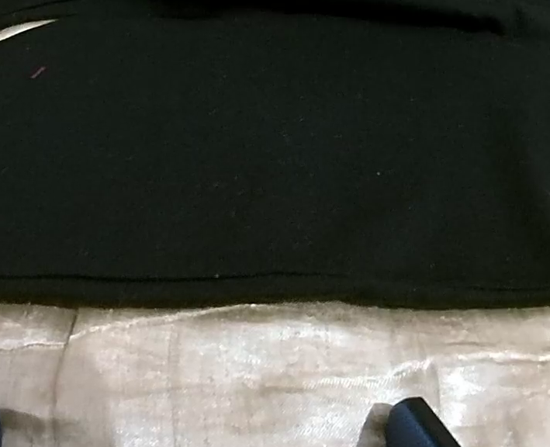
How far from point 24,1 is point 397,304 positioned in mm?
262

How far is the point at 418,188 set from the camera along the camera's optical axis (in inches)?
6.37

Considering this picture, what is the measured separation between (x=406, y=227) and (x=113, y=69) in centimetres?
13.7

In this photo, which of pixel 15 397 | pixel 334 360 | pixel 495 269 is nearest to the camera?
pixel 15 397

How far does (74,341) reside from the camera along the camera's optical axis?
11.3 cm

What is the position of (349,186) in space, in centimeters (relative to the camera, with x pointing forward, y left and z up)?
(15.8, -2.5, 1.2)

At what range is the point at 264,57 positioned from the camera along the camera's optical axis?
0.214 meters

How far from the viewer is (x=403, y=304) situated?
5.25 inches

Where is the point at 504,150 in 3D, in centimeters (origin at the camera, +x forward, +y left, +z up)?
(18.8, -10.0, 3.2)

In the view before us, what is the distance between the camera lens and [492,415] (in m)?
0.115

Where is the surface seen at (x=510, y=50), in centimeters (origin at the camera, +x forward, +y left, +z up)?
(26.7, -15.5, 11.2)

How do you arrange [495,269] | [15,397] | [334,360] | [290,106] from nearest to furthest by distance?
[15,397] → [334,360] → [495,269] → [290,106]

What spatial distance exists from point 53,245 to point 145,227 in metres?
0.028

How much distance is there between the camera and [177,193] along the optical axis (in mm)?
148

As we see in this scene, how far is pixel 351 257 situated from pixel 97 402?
8.1 centimetres

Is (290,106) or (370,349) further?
(290,106)

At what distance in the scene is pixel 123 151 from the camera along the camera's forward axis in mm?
158

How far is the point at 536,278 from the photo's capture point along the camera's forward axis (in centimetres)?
14.3

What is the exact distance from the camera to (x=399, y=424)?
10.2 centimetres

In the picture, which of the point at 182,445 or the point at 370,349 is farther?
the point at 370,349

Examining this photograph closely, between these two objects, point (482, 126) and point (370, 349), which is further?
point (482, 126)

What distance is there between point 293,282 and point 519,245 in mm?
83

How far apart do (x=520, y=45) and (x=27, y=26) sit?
0.304 meters
